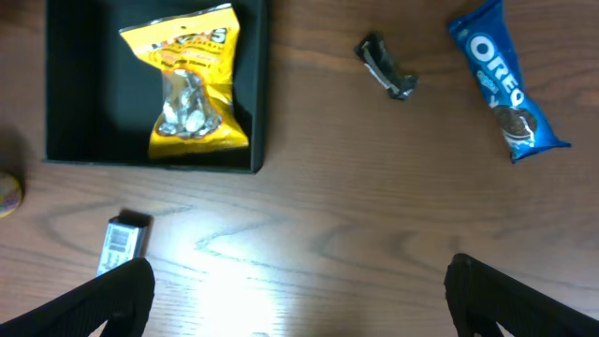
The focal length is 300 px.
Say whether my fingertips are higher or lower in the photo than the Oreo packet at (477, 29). lower
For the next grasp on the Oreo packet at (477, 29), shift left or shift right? right
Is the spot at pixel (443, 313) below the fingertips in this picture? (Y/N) Y
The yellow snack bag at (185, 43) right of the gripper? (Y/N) N
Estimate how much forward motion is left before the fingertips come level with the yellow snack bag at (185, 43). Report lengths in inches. 10.0
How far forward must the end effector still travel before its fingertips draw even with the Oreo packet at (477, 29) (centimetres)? 28.9
